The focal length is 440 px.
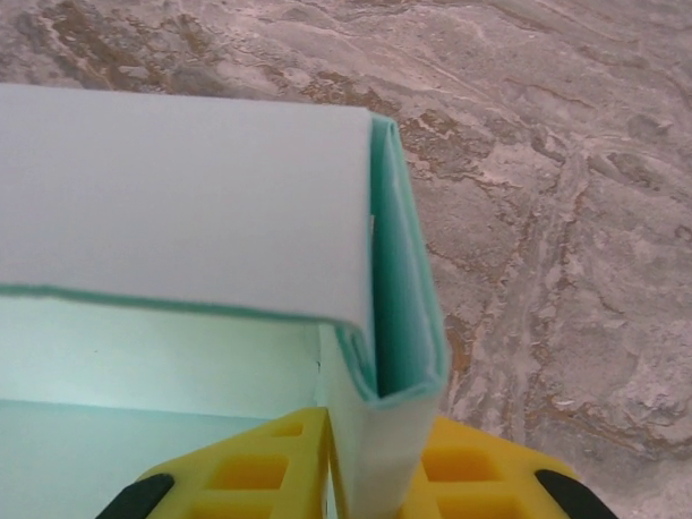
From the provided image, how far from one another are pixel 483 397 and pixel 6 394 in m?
0.210

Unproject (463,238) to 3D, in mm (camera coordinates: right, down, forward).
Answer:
(69, -12, 257)

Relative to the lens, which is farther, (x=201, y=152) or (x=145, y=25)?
(x=145, y=25)

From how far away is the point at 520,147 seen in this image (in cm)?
28.2

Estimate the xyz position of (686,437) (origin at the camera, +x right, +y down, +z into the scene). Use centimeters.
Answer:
(19.1, 10.0, 24.4)

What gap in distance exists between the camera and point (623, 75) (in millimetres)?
315

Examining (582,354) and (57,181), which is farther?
(582,354)

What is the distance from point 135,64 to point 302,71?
0.320ft

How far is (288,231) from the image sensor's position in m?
0.070

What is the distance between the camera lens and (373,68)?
281 millimetres

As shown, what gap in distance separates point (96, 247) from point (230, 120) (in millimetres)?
38

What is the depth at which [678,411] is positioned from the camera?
0.248 meters

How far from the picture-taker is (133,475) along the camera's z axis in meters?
0.155

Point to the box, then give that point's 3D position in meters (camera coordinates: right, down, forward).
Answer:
[178, 194], at (-0.028, -0.011, 0.075)

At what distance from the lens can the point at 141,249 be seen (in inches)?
2.62

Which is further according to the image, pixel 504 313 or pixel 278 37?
pixel 278 37

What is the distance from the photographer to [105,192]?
7.4cm
